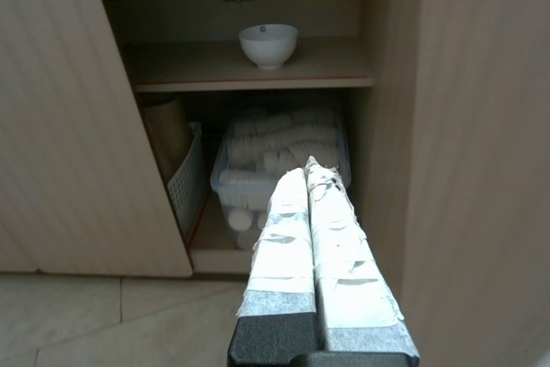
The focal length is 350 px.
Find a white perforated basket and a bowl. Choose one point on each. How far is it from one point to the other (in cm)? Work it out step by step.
White perforated basket: pixel (186, 185), depth ≈ 88.6 cm
Bowl: pixel (263, 45), depth ≈ 63.9 cm
Difference in the image plane ≈ 32.5 cm
Depth difference = 88.6 − 63.9 = 24.7 cm
Distance = √(difference in the image plane² + depth difference²) = √(32.5² + 24.7²) = 40.8 cm
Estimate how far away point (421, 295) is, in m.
0.43
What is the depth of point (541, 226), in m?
0.22
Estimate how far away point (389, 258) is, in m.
0.55
